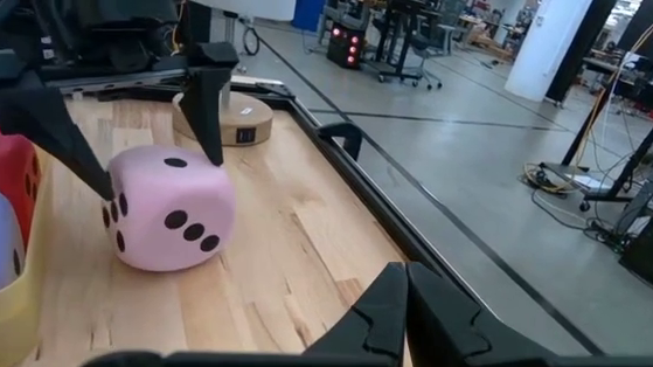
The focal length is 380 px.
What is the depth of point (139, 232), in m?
0.267
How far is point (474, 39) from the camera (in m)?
5.713
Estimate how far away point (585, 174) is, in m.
3.318
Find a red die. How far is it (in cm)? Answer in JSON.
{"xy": [15, 159], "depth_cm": 26.3}
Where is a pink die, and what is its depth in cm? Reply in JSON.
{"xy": [169, 215], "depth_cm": 27.6}
